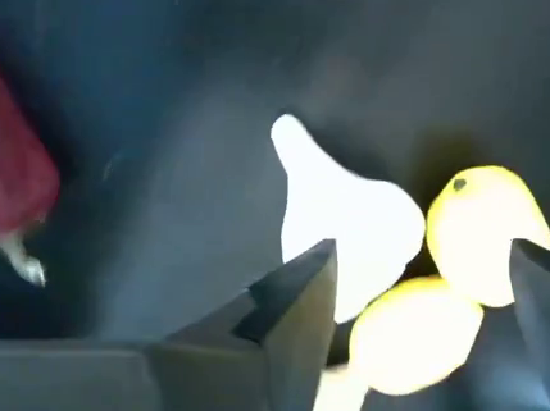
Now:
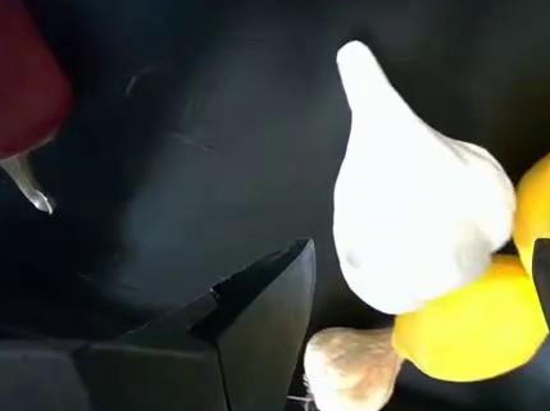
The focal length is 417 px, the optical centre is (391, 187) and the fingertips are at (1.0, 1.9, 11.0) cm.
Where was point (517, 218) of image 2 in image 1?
[427, 235]
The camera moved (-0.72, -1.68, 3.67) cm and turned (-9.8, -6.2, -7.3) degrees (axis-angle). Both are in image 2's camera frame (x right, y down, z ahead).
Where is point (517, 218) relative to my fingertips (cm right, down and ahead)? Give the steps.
In image 1: (427, 235)
Lens distortion: small
Without the rotation = (427, 235) rotated by (9.8, 6.2, 7.3) degrees = (471, 171)
Shift in y = 171 - 218 = -47 px
Pixels from centre = 171 - 187 = -16 px
Depth = (focal length · move down - pixels from centre · move ahead) / shift = (417 · (-1.68) - (-16) · 3.67) / (-47) = (-700.56 - (-58.72)) / (-47) = -641.84 / (-47) = 13.7 cm
Right of the camera = (x - centre x) · depth / focal length = (517 - 391) · 13.7 / 417 = 4.1 cm
Down from the camera = (y - centre y) · depth / focal length = (218 - 187) · 13.7 / 417 = 1.0 cm
From the fingertips = (right, down, depth) - fingertips = (4.1, 1.0, 13.7) - (1.0, 1.9, 11.0) = (3.1, -0.9, 2.7) cm
Would closing now pinch that exact spot? no
